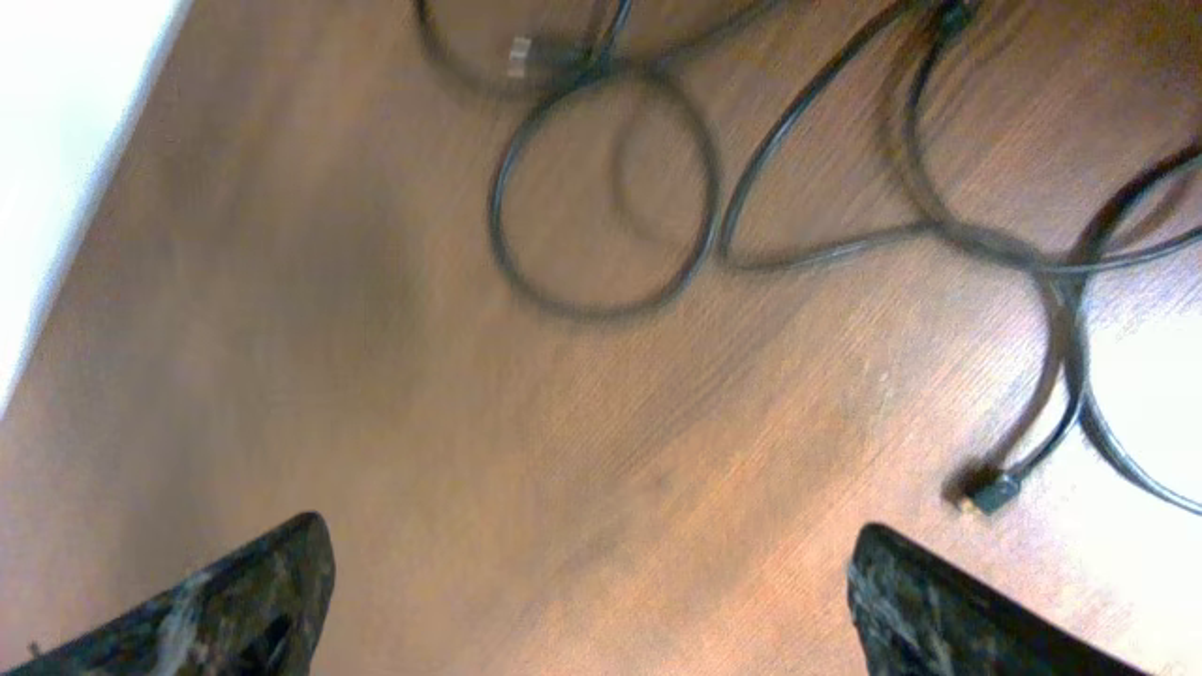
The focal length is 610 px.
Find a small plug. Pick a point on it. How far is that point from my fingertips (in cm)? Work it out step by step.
Where the fingertips would meet: at (595, 559), depth ~ 9.5 cm
Small plug: at (990, 494), depth ~ 29.7 cm
Ahead = object depth - fingertip depth = 29.7 - 9.5 = 20.2 cm
Right of the fingertips ~ 19.4 cm
Down from the fingertips ~ 4.3 cm
Total distance = sqrt(ahead**2 + right**2 + down**2) = sqrt(20.2**2 + 19.4**2 + 4.3**2) = 28.3 cm
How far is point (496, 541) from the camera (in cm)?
36.8
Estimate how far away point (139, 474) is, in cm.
43.2
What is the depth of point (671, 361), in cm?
33.2
